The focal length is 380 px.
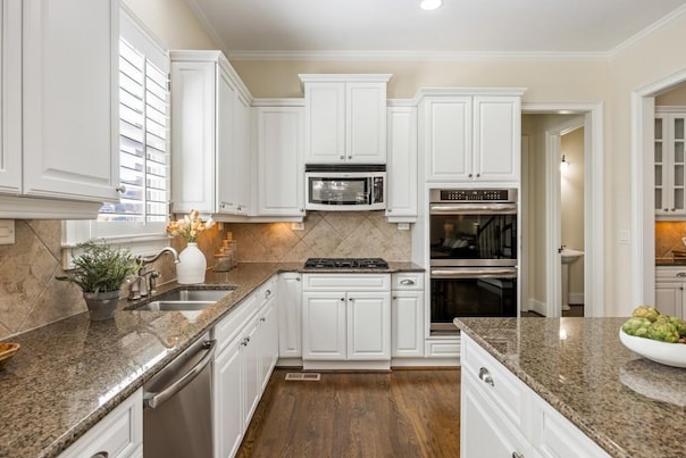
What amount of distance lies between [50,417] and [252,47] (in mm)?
3561

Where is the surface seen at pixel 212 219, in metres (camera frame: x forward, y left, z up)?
(2.68, 0.91, 0.06)

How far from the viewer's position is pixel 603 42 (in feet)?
11.6

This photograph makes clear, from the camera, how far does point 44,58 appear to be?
1.07 meters

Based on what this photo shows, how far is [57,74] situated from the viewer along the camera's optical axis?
1.11 meters

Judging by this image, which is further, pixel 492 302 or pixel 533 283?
pixel 533 283

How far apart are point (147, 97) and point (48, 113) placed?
1.21m

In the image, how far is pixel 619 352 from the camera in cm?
120

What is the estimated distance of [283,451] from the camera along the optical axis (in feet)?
7.27

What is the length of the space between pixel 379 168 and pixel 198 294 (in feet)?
6.16

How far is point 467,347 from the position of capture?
5.20 ft

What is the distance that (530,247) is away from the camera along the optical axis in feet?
16.8

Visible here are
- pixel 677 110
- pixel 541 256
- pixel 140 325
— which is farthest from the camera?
pixel 541 256

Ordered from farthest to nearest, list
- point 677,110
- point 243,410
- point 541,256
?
1. point 541,256
2. point 677,110
3. point 243,410

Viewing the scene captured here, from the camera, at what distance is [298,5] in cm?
289

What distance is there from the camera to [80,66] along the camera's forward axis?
48.0 inches

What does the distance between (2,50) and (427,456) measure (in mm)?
2496

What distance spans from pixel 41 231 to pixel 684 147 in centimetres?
536

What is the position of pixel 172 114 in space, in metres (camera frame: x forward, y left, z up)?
(2.50, 1.12, 0.75)

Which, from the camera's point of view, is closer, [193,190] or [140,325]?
[140,325]

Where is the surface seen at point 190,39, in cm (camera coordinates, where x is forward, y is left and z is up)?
(288, 115, 143)

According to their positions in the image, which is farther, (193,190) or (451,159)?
(451,159)

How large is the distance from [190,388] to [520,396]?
1.12 metres
